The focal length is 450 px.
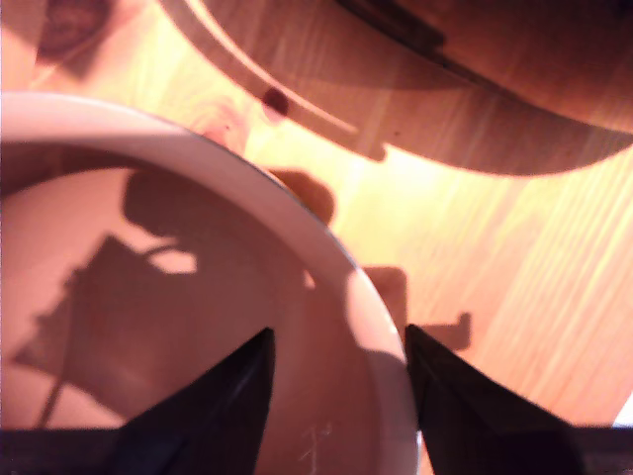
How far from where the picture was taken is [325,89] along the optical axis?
0.188 metres

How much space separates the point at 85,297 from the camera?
0.204 metres

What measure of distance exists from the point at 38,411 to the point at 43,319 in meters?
0.040

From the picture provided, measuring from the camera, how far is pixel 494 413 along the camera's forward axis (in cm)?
8.2

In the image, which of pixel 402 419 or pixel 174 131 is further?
pixel 402 419

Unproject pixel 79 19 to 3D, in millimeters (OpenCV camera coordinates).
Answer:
(-96, -86, 179)

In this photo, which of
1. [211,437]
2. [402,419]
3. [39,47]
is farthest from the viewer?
[39,47]

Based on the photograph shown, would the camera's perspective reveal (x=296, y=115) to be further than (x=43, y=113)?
Yes

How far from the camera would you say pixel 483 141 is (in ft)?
0.641

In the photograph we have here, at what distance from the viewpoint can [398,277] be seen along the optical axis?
0.691ft

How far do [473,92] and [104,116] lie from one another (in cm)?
15.1

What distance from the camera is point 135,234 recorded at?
0.651 ft

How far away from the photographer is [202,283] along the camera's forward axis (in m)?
0.207

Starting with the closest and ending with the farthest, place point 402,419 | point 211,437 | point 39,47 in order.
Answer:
1. point 211,437
2. point 402,419
3. point 39,47

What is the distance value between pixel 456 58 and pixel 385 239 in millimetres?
81

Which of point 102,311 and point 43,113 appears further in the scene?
point 102,311

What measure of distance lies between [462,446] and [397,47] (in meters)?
0.153

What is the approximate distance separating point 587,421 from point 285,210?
22.1cm

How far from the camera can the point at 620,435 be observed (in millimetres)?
55

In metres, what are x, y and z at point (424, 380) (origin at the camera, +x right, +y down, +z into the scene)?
(0.026, 0.035, 0.110)

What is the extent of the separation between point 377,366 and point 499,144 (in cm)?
12.7

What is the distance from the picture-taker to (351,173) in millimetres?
198

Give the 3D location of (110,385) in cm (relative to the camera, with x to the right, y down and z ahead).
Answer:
(-9.9, 7.1, 21.2)
